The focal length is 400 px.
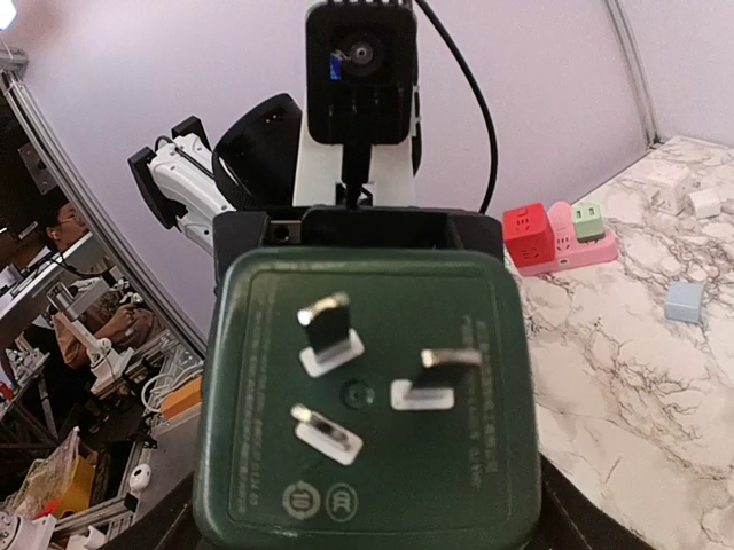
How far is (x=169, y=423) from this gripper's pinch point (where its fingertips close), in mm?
766

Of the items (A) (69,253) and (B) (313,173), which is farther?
(A) (69,253)

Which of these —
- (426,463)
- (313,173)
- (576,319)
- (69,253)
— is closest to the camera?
(426,463)

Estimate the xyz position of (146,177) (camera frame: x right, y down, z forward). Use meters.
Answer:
(-0.228, -0.102, 0.377)

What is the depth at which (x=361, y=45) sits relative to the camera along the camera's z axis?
115 mm

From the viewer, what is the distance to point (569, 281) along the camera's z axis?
0.486 meters

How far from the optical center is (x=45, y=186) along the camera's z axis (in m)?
0.621

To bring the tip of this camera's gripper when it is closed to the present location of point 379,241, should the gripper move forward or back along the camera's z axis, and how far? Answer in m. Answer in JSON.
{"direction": "forward", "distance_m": 0.047}

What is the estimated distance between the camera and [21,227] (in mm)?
594

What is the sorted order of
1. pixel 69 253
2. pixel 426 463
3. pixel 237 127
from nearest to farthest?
1. pixel 426 463
2. pixel 237 127
3. pixel 69 253

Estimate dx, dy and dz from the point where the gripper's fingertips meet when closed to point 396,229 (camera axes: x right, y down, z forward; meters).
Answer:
(0.012, -0.067, 0.045)

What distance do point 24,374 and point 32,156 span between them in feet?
9.394

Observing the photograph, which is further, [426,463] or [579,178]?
[579,178]

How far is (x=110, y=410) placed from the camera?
2.660 meters

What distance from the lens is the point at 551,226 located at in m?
0.499

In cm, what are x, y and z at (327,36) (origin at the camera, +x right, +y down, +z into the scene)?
(-1.0, -7.6, 11.3)

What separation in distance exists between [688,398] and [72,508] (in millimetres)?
1186

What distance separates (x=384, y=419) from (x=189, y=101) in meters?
0.617

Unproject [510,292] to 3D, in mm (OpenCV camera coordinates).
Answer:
(29, 4, 71)

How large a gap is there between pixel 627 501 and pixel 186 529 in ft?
1.111

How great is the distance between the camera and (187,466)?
1.854 ft

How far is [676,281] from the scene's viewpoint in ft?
1.227

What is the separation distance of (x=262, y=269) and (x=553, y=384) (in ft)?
1.309

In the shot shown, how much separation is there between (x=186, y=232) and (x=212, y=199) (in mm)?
139

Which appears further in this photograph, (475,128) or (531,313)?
(475,128)

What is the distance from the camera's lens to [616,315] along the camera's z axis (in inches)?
15.57

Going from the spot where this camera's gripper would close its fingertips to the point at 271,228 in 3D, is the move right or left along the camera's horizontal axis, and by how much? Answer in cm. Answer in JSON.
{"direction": "left", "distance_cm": 3.1}
